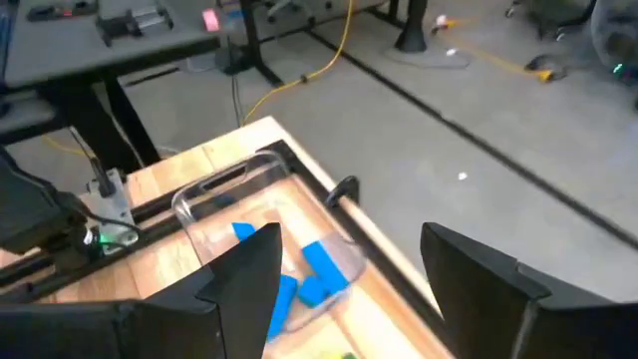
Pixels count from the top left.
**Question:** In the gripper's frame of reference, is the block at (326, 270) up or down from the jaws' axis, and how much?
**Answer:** Down: 22.8 centimetres.

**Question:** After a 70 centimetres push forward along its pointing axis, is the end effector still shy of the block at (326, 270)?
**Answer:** No.

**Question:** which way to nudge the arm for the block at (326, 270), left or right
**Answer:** left

